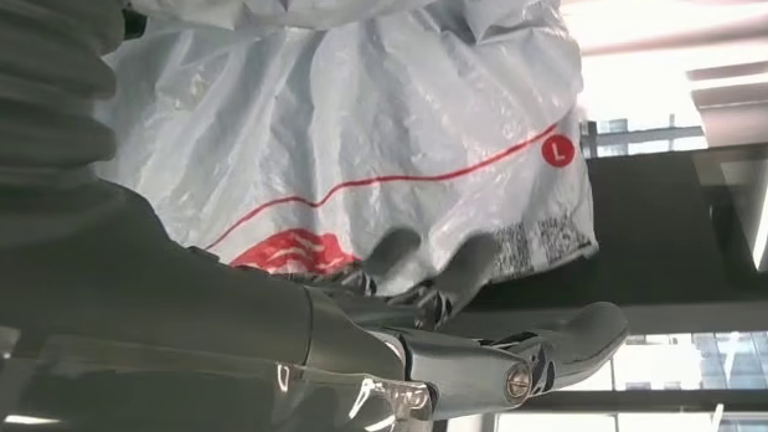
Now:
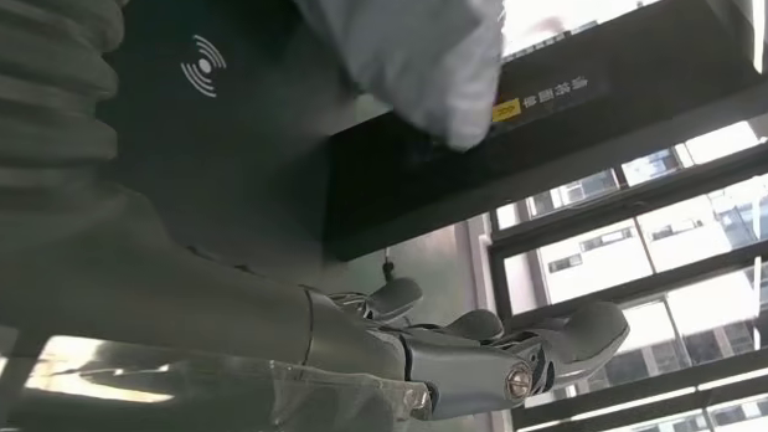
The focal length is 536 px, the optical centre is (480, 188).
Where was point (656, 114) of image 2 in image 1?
[601, 296]
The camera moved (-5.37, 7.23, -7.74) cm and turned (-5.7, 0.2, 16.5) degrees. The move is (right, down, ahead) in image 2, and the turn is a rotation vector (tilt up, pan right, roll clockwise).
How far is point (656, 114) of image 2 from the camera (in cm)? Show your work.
In image 1: (601, 296)
Lens distortion: small
Without the rotation = (601, 296) rotated by (5.7, -0.2, -16.5) degrees = (615, 204)
Parallax in y = 204 - 114 = 90 px
Pixels from centre = 204 - 188 = 16 px
Depth = (focal length * move down - pixels from centre * move ahead) / parallax = (536 * 7.23 - 16 * (-7.74)) / 90 = (3875.28 - (-123.84)) / 90 = 3999.12 / 90 = 44.4 cm
